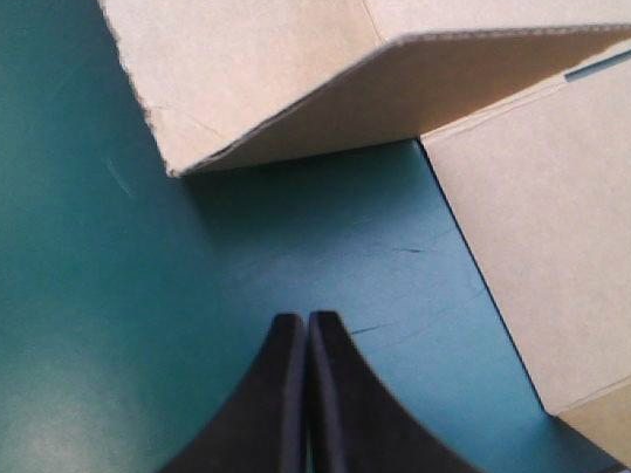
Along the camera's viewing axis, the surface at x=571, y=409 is 204 millimetres out.
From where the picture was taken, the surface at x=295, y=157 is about 208 millimetres away.
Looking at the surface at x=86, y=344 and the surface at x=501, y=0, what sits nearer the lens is the surface at x=86, y=344.
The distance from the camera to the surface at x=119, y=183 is 210 millimetres.
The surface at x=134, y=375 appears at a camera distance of 199 millimetres.
